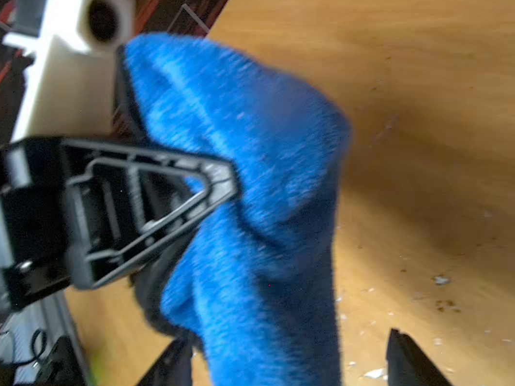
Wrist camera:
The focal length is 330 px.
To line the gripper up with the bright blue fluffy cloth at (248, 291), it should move 0.4 inches to the left and 0.0 inches up.
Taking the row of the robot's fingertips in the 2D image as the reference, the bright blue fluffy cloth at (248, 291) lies above it.
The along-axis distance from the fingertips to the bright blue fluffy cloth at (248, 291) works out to 0.9 inches.
